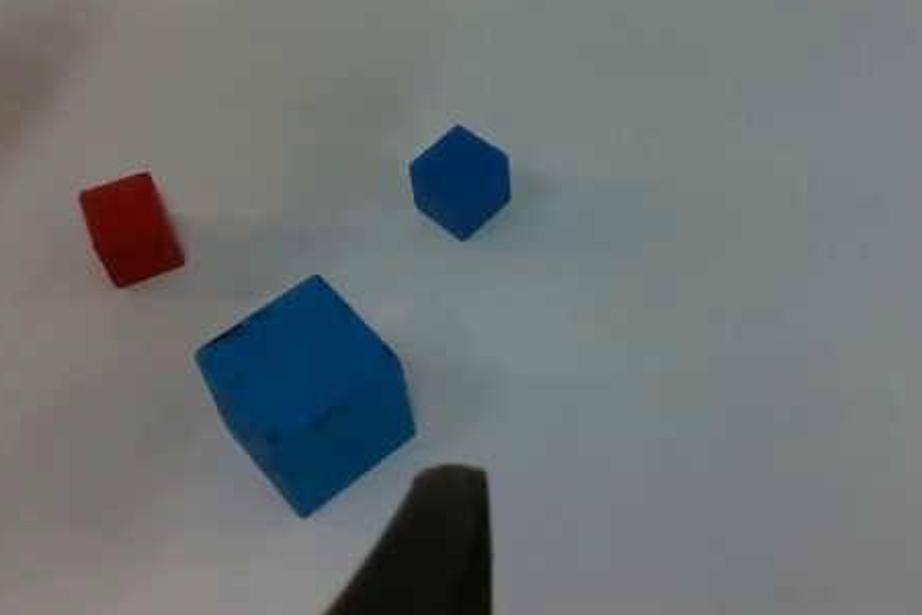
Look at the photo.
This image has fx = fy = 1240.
Q1. What's the minimum gripper opening that fits around the red block at x=132, y=230? I need it in centimeters. Digits only.
A1. 3.0

Q2. The large blue block at x=306, y=392 and the red block at x=132, y=230: which is further from the camera?
A2. red block

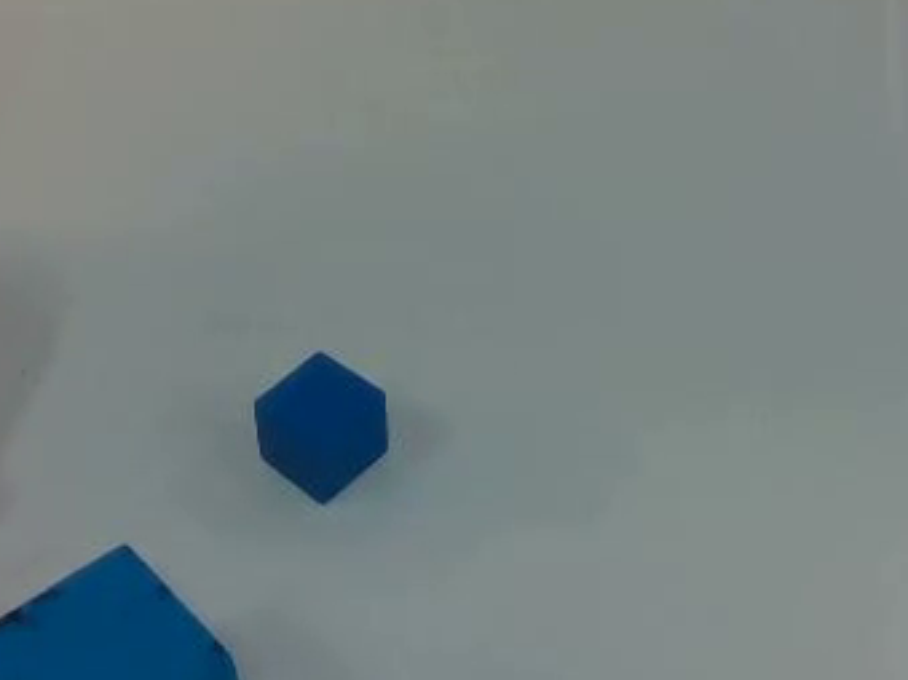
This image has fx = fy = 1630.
Q3. What's the minimum gripper opening that fits around the small blue cube at x=320, y=427? I need it in centimeters. Digits only.
A3. 4.2

